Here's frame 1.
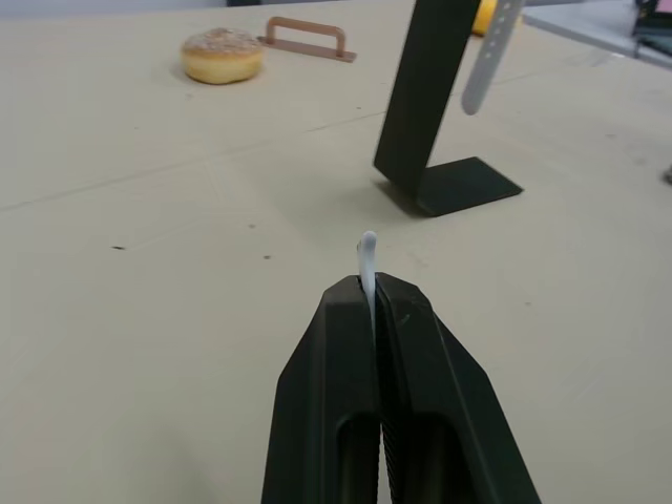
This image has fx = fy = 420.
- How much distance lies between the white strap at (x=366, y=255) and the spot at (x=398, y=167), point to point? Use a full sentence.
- The vector from the white strap at (x=366, y=255) to the spot at (x=398, y=167) has a length of 19.3 cm.
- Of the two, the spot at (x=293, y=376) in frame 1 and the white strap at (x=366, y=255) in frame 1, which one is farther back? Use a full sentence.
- Of the two, the spot at (x=293, y=376) in frame 1 and the white strap at (x=366, y=255) in frame 1, the farther is the white strap at (x=366, y=255) in frame 1.
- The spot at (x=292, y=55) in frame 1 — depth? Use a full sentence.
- The depth of the spot at (x=292, y=55) in frame 1 is 50.6 cm.
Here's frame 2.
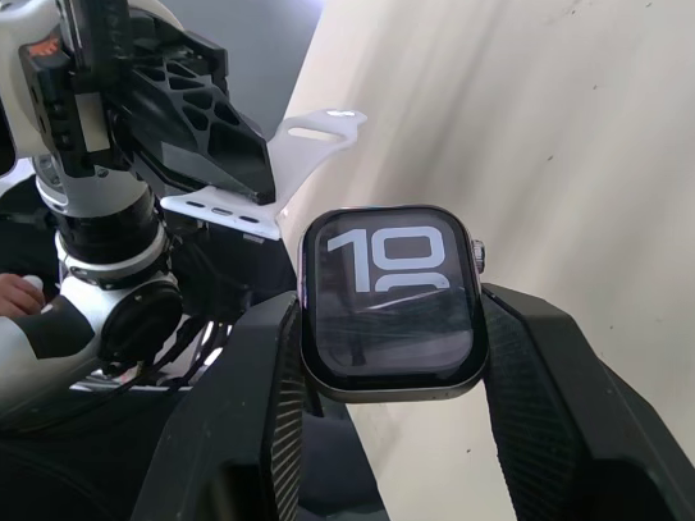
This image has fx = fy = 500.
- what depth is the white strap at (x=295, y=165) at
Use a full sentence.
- The camera is separated from the white strap at (x=295, y=165) by 13.6 cm.
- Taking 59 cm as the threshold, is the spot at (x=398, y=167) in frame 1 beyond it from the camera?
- no
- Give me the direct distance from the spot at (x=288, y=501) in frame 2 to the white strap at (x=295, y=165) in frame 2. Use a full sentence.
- The 3D distance between the spot at (x=288, y=501) in frame 2 and the white strap at (x=295, y=165) in frame 2 comes to 9.0 cm.
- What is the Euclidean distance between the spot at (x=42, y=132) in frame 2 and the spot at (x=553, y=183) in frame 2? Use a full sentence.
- The spot at (x=553, y=183) in frame 2 lies at a distance from the spot at (x=42, y=132) in frame 2 of about 18.2 cm.
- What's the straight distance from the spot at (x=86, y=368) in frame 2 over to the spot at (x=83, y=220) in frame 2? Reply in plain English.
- Straight-line distance, the spot at (x=86, y=368) in frame 2 to the spot at (x=83, y=220) in frame 2: 10.5 cm.
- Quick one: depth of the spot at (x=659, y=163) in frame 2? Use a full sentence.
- Seen from the camera, the spot at (x=659, y=163) in frame 2 lies at a depth of 15.4 cm.
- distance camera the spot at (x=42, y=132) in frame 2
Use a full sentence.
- The spot at (x=42, y=132) in frame 2 lies at roughly 15.8 cm from the camera.
